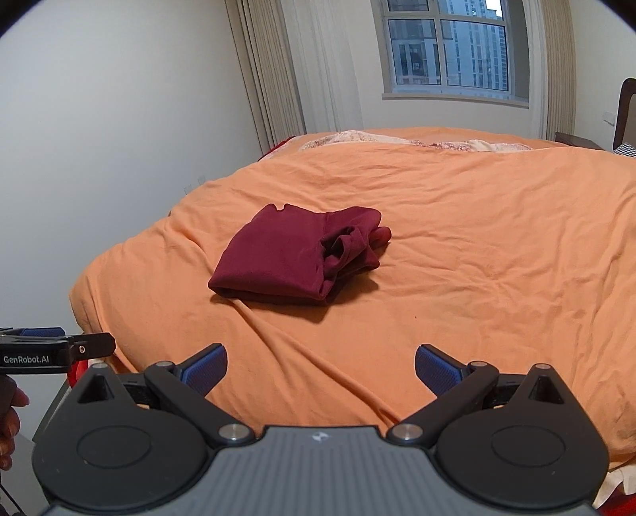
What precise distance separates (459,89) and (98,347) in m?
3.316

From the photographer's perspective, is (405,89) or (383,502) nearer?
(383,502)

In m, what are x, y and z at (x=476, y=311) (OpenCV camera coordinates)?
(0.231, 0.049, 0.391)

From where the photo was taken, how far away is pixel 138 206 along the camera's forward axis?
165.9 cm

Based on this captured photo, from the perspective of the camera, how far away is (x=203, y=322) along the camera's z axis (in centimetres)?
44.1

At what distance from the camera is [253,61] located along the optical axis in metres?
2.243

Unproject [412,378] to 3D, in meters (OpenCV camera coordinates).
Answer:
(0.110, 0.120, 0.328)

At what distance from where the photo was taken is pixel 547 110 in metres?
1.723

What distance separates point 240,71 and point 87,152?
1.815 metres

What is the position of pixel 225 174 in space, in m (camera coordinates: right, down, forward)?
(-0.863, -0.950, 2.467)

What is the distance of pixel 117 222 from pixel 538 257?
2.028 meters

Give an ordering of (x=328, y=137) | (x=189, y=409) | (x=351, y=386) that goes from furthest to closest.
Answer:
(x=328, y=137) → (x=351, y=386) → (x=189, y=409)

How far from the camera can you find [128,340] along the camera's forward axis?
1.432 ft

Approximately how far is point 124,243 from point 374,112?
8.402 ft

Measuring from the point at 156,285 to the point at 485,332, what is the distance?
57.7 centimetres

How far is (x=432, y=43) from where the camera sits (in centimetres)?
214.6

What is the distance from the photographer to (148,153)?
5.371 feet

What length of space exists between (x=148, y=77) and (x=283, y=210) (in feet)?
6.026

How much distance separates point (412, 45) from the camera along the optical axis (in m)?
2.206

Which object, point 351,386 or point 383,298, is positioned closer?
point 351,386

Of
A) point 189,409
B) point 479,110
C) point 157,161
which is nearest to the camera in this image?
point 189,409

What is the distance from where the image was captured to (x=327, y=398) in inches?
12.79

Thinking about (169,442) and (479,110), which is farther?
(479,110)
